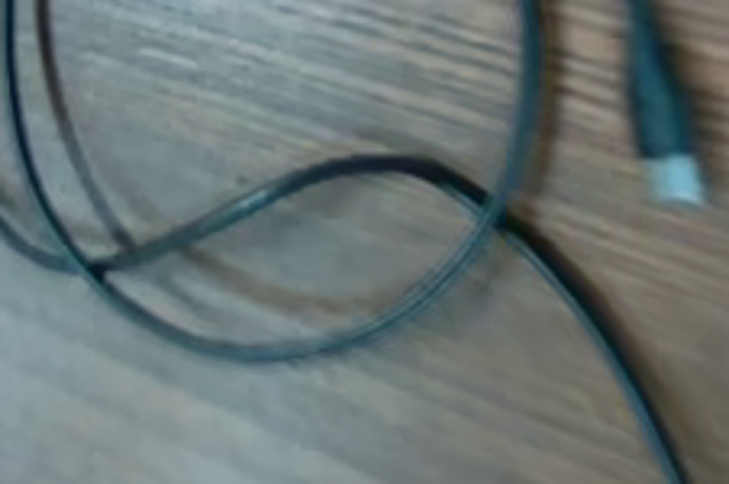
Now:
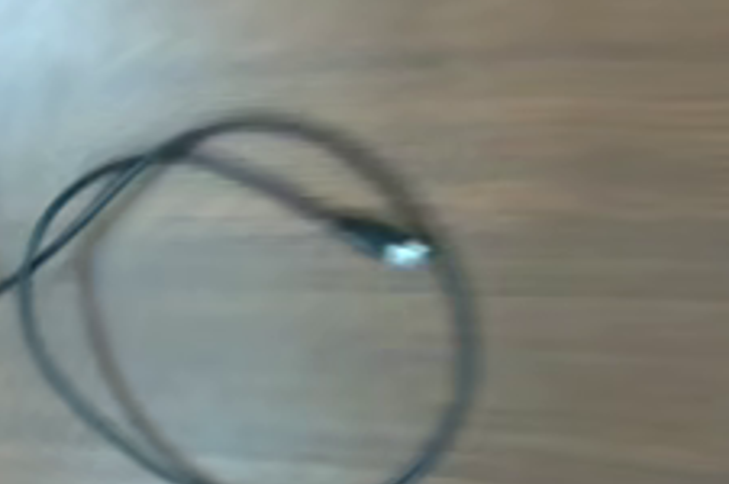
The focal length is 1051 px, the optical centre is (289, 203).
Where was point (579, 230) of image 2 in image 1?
out of view
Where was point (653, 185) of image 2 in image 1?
out of view
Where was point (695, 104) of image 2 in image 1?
out of view
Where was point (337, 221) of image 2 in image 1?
out of view
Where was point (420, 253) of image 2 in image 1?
out of view
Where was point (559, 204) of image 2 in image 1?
out of view
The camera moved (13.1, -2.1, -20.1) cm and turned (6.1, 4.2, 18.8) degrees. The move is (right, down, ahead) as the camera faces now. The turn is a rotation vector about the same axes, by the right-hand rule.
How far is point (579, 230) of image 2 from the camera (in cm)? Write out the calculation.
In image 1: out of view, so can't triangulate
Depth: about 31.4 cm
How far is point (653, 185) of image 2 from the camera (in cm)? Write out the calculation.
In image 1: out of view, so can't triangulate
Depth: about 30.4 cm
